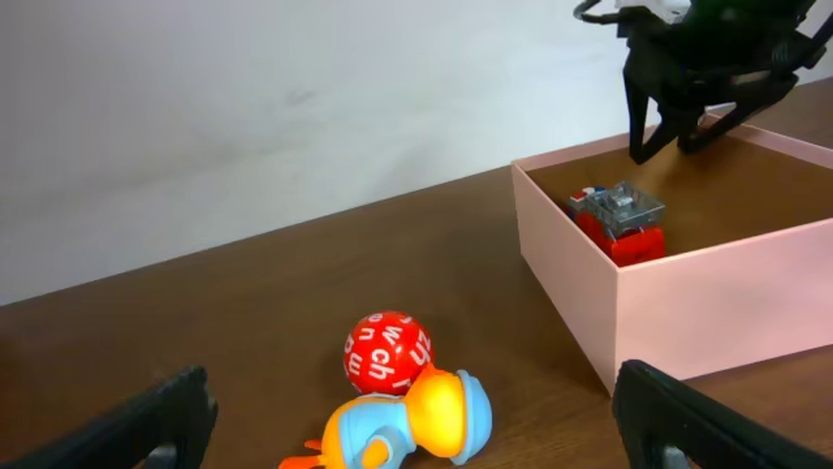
- Please indicate whether the orange-and-blue duck toy is to the right or left of the gripper jaws in the image.
- Right.
- Which way along the left-right axis of the frame is the hand from the ball?
- Right.
- Considering only up and down in the image, which one takes the gripper away from the orange-and-blue duck toy?
- Up.
- Does forward motion of 62 millimeters put the gripper's fingertips on the near side of the point level with the orange-and-blue duck toy?
- Yes.
- Does forward motion of 360 millimeters put the gripper's fingertips on the near side of the point level with the ball?
- No.
